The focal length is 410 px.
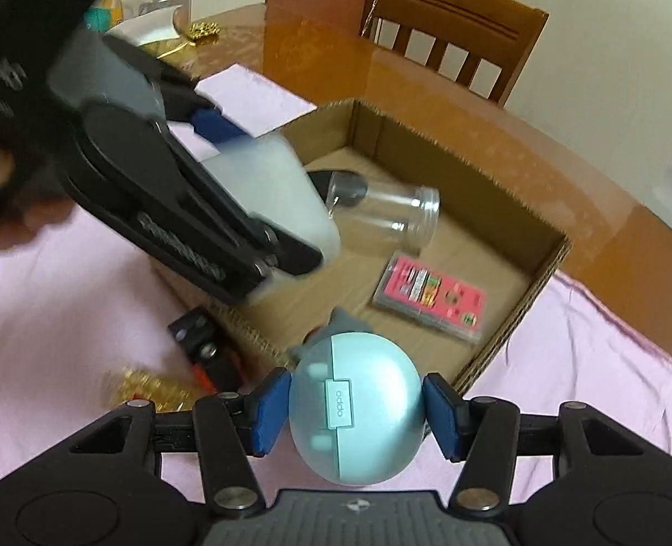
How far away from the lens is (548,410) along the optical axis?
0.281 metres

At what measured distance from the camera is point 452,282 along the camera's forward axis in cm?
31.6

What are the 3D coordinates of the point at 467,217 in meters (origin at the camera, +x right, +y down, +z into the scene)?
(0.123, -0.053, 0.371)

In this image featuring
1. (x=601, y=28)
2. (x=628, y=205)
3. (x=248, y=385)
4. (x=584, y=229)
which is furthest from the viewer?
(x=601, y=28)

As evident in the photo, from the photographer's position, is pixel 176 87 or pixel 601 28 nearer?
pixel 176 87

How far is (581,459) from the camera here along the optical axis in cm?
6.2

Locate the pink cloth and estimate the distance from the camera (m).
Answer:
(592, 341), 0.324 m

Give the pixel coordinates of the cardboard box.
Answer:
[531,286]

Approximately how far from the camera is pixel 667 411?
0.913 ft

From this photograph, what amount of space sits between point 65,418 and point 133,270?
13.8 cm

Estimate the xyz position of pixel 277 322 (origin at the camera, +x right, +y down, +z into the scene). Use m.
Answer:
(-0.042, 0.036, 0.293)

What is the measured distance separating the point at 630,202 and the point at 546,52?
1.577 metres

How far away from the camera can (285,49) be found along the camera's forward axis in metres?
0.590

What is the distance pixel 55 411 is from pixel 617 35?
2.119 m

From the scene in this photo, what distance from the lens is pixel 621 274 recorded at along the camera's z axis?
1.267ft

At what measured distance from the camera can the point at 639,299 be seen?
14.48 inches

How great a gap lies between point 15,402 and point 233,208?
26.8 cm

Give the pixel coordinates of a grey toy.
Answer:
[341,325]

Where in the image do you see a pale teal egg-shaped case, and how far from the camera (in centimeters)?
(355, 408), 11.6 centimeters

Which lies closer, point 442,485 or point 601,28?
point 442,485

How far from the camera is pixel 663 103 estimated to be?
129.5cm
